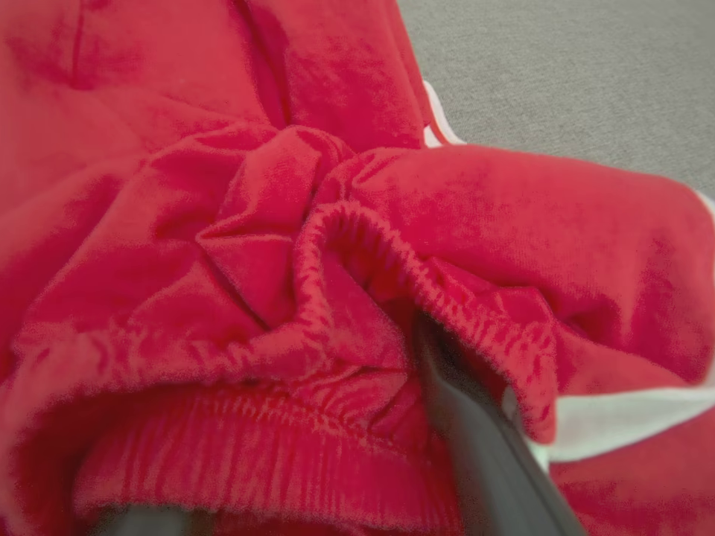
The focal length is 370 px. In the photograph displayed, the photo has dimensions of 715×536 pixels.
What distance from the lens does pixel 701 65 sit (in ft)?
0.559

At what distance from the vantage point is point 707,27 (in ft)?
0.609

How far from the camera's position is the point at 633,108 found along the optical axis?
15.0 cm

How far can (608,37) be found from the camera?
177 mm
